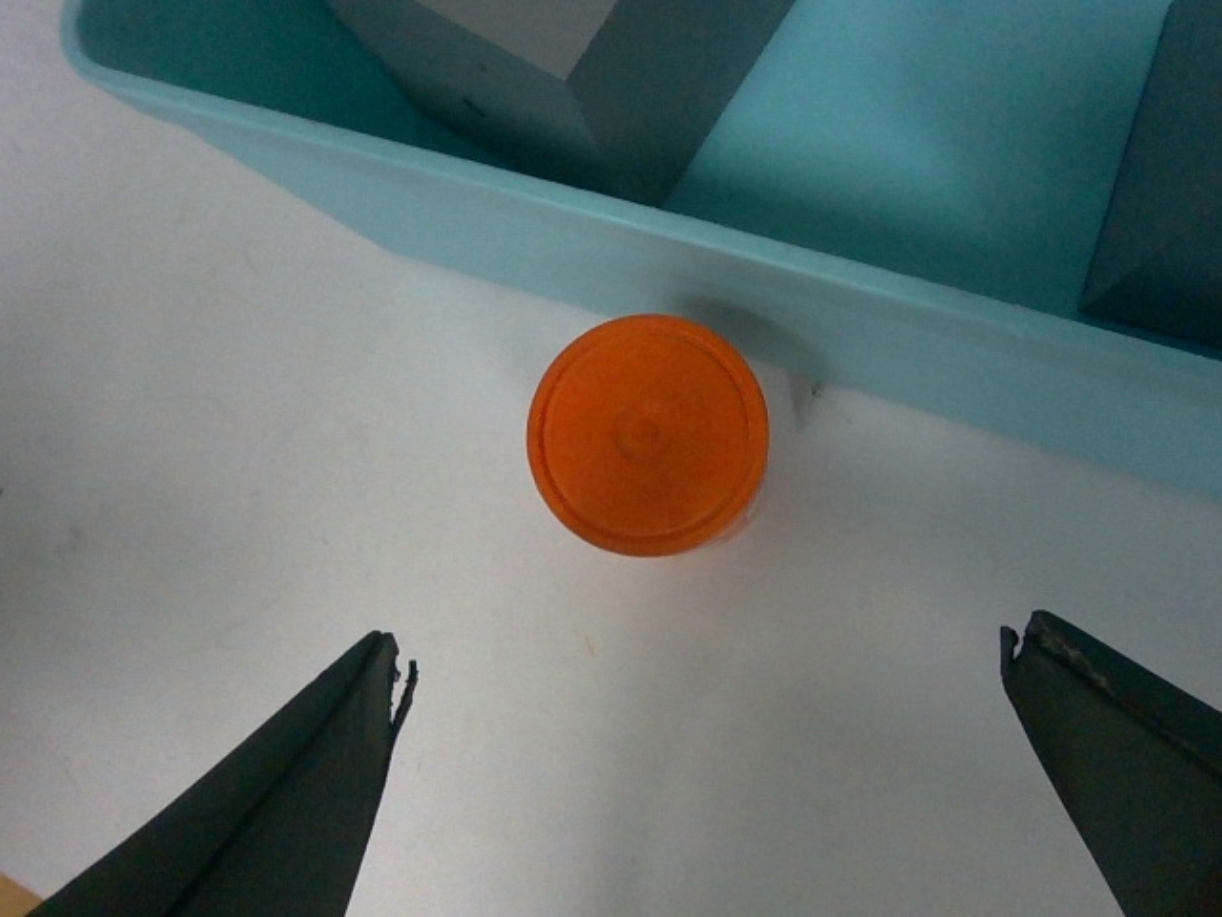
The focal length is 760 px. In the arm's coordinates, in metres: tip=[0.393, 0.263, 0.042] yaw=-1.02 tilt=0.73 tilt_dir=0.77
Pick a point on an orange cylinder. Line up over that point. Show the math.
Orange cylinder: pixel (646, 434)
Spot straight below the gripper: (718, 623)
Error right in the image ≈ -0.009 m
Error up in the image ≈ 0.036 m
Image right, in the arm's axes = (cos(yaw), sin(yaw)) = (cos(-1.02), sin(-1.02)) = (0.523, -0.852)
Image up, in the arm's axes = (-sin(yaw), cos(yaw)) = (0.852, 0.523)
Move = error right × image right + error up × image up = -0.009 × (0.523, -0.852) + 0.036 × (0.852, 0.523) = (0.026, 0.026) m
Target = tip + move = (0.393, 0.263) + (0.026, 0.026) = (0.419, 0.289) m
Distance to move = √(0.026² + 0.026²) = 0.037 m
Already lined up (within 0.02 m)? 0.037 ≥ 0.02, so no
